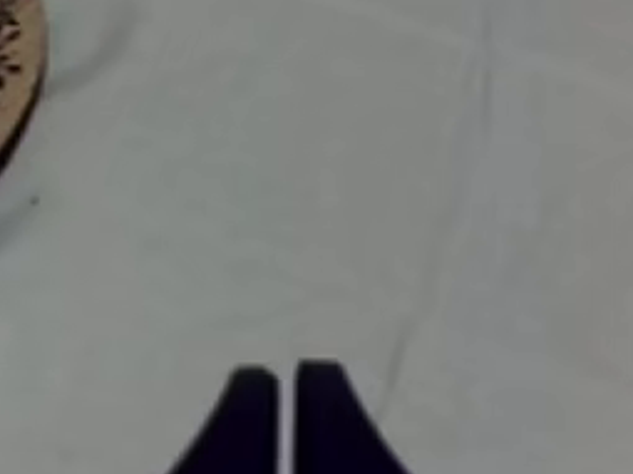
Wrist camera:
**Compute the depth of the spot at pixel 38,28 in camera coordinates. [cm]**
37.1

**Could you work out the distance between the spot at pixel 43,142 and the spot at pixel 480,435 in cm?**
18.7

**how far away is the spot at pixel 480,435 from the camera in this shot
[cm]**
30.9

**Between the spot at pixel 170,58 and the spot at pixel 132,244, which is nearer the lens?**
spot at pixel 132,244

